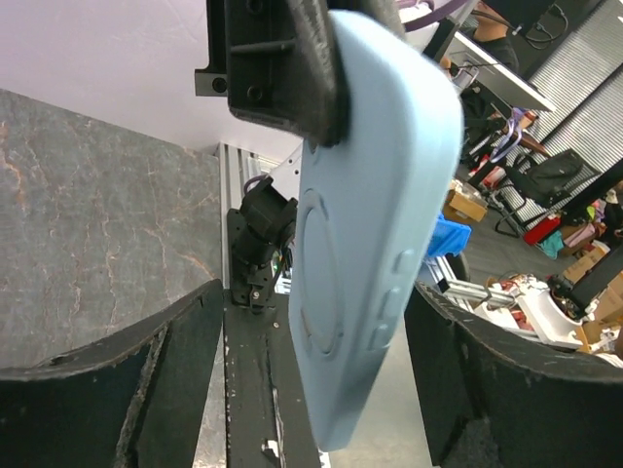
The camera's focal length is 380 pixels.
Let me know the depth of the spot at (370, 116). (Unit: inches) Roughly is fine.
3
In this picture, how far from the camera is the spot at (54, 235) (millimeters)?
486
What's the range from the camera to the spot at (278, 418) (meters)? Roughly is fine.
0.47
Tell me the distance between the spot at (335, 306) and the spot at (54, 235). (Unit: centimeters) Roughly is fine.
51
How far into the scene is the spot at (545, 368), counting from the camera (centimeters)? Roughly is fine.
6
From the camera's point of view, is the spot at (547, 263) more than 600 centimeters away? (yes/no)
No.
